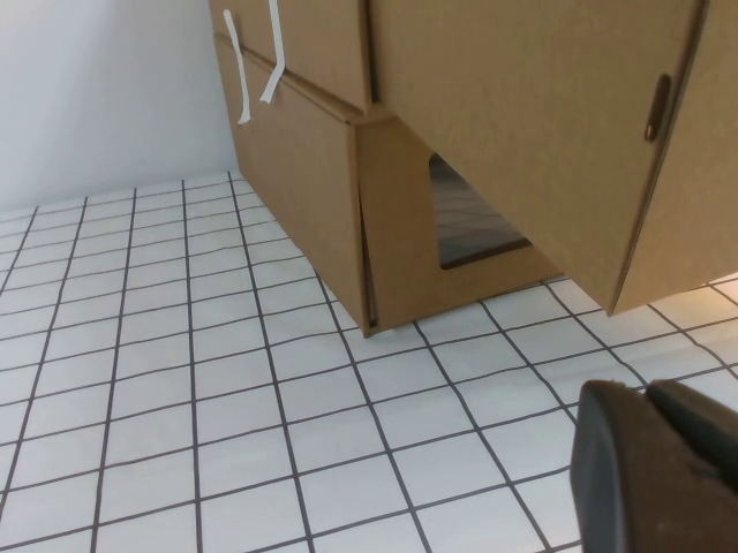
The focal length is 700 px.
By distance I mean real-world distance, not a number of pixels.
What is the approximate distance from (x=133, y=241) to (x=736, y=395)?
17.79 inches

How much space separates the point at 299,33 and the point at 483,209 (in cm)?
15.9

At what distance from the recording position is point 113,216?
0.634 m

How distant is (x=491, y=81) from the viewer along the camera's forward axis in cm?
24.3

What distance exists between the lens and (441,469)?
332 millimetres

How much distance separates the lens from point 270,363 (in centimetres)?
41.8

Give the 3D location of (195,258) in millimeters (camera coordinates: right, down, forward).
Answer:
(-130, -21, 546)

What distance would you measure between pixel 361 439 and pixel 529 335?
0.128 meters

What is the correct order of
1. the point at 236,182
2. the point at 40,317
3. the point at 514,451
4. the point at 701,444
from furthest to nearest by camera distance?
1. the point at 236,182
2. the point at 40,317
3. the point at 514,451
4. the point at 701,444

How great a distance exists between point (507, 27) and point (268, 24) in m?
0.251

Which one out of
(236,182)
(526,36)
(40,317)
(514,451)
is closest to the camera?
(526,36)

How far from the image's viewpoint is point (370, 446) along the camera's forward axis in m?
0.349

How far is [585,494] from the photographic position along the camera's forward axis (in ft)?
0.360

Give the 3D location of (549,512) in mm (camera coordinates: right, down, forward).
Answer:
(81, 99, 305)

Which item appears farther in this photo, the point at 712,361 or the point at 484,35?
the point at 712,361

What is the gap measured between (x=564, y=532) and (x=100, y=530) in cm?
20.5

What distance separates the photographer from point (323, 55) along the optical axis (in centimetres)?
36.8

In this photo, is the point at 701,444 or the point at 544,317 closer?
the point at 701,444

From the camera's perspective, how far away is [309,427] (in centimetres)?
36.5

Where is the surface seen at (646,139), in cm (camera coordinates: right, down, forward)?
(7.6, -3.9, 18.7)

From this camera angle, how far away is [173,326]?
0.464 meters

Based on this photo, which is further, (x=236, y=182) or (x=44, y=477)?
(x=236, y=182)

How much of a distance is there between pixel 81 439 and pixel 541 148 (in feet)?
0.931
